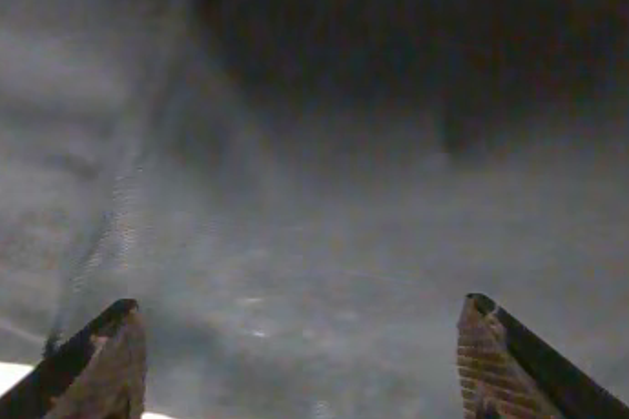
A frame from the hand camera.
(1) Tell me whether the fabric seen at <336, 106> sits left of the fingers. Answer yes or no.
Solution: No.
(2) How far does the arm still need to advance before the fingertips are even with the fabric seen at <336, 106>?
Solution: About 8.3cm.
